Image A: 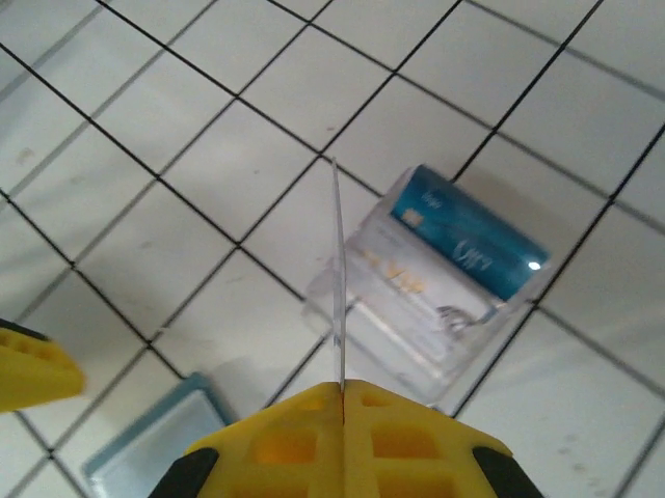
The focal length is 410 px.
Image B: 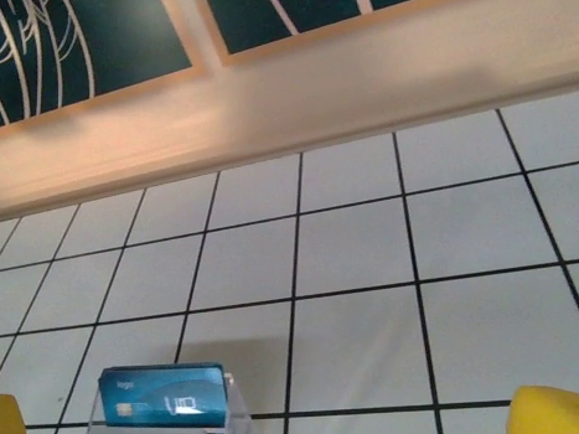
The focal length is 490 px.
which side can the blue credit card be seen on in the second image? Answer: left
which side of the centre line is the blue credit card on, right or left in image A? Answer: right
